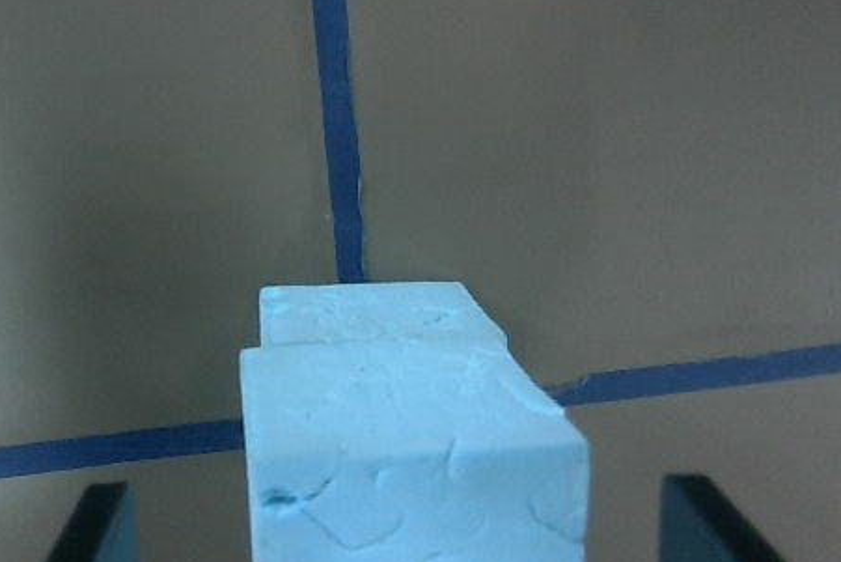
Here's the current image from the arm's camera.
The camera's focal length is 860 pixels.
Input: Give the up/down error between the gripper's forward axis and the resting block at column 420, row 475, measured in the wrist camera view. Reply in plain English.
Output: Looks like 10 millimeters up.
Input: what's the side-to-side gap from the fingers to the resting block at column 420, row 475
Reply in plain English.
Output: Looks like 4 millimeters to the right.
